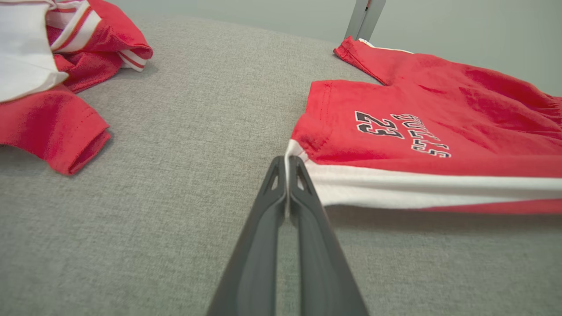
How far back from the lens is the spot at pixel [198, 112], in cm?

17.6

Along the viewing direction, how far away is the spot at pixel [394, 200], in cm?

11.6

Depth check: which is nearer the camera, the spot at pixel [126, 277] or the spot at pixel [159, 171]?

spot at pixel [126, 277]

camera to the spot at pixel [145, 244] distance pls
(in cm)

11.3

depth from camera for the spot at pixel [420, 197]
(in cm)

11.9

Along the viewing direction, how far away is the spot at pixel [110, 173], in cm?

13.3

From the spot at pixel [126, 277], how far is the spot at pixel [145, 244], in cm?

1.7

